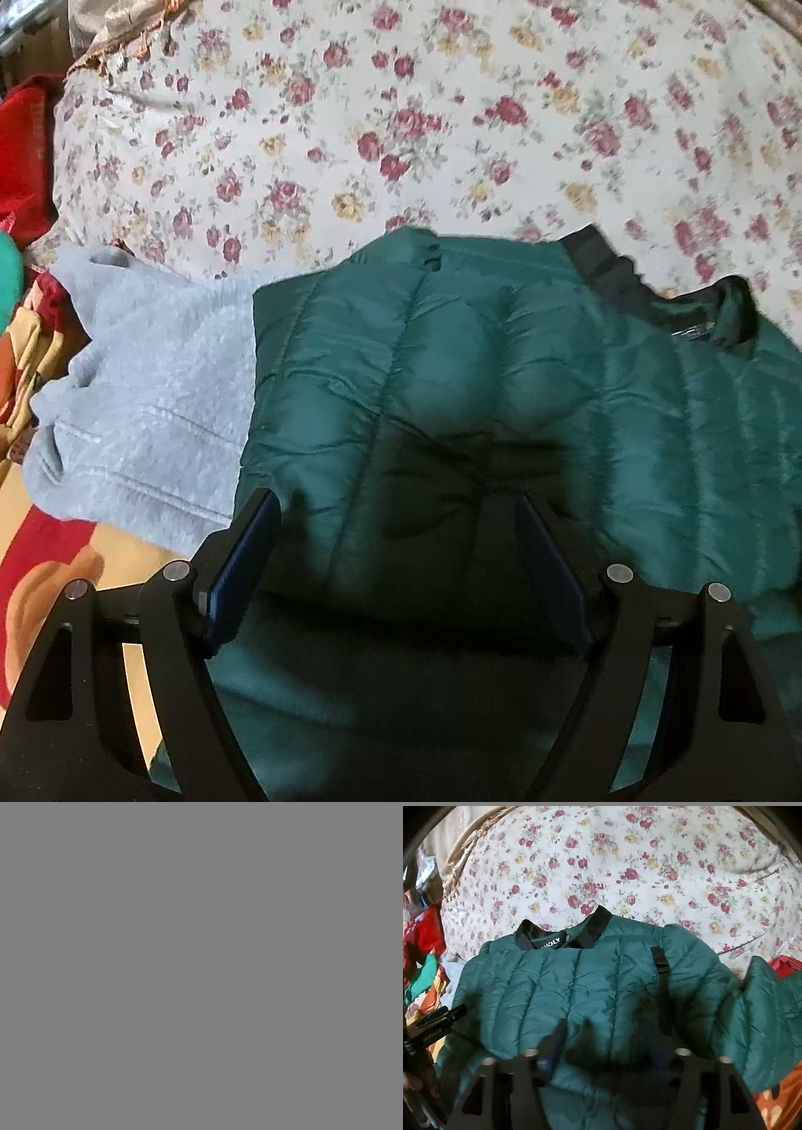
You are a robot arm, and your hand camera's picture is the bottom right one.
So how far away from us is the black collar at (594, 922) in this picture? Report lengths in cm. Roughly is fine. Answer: approx. 21 cm
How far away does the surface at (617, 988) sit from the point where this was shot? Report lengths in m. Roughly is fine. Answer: approx. 0.16 m
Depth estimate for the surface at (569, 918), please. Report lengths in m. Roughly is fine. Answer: approx. 0.26 m
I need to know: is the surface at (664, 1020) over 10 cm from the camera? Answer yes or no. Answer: yes
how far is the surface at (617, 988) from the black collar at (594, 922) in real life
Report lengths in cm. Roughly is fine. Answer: approx. 11 cm
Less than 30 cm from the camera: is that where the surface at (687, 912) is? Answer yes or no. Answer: yes
